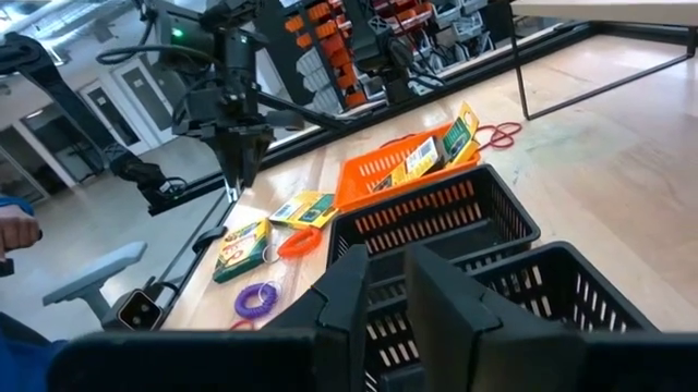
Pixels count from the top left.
real distance pixel (503, 105) to pixel (502, 19)	200 centimeters
pixel (484, 264) range from camera	24 centimeters
pixel (381, 289) depth value	25 centimeters
true distance pixel (542, 59) to pixel (618, 32)	12 centimeters
